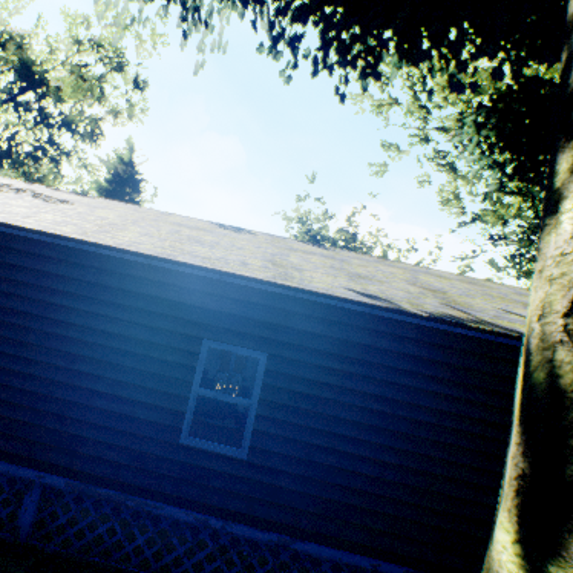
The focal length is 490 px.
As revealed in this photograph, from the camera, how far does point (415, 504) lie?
777 centimetres

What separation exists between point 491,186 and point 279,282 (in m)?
6.36

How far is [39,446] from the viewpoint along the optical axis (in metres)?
7.24

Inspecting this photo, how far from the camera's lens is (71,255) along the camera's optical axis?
25.2 feet

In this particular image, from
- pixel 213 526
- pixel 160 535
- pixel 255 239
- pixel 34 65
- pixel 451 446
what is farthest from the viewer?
pixel 34 65

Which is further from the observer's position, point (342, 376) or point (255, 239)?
point (255, 239)

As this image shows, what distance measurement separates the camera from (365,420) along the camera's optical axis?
7.85 meters

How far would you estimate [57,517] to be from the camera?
846 centimetres

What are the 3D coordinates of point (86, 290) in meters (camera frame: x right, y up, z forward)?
(-3.27, -0.06, 7.63)

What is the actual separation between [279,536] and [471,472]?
9.76 feet

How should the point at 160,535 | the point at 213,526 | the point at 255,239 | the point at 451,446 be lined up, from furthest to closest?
the point at 255,239
the point at 160,535
the point at 451,446
the point at 213,526

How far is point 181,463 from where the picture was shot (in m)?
7.46

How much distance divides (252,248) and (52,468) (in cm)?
505

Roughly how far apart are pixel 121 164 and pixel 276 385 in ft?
98.7

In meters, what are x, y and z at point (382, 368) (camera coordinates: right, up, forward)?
(1.41, -1.23, 7.98)

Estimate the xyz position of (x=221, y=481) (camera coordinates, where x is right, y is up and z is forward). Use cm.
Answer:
(-102, -289, 749)

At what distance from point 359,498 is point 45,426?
4846 millimetres

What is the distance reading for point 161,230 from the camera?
9.19 meters

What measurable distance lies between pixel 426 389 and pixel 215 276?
148 inches

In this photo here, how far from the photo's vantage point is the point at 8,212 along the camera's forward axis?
7215 millimetres

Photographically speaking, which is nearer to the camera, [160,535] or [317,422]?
[317,422]

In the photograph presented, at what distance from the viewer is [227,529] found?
7314 mm

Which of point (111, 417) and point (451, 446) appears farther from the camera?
point (451, 446)
